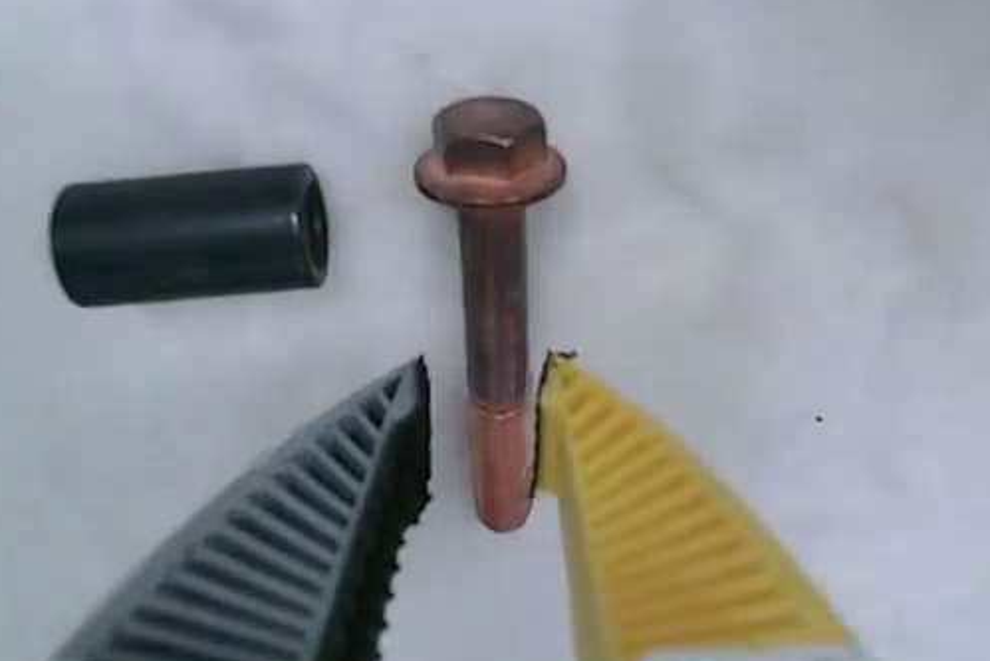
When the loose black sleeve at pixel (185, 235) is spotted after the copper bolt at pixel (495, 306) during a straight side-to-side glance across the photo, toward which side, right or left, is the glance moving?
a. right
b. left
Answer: b
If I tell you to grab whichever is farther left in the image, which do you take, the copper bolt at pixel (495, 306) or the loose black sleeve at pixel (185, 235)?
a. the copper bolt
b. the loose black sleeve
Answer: b
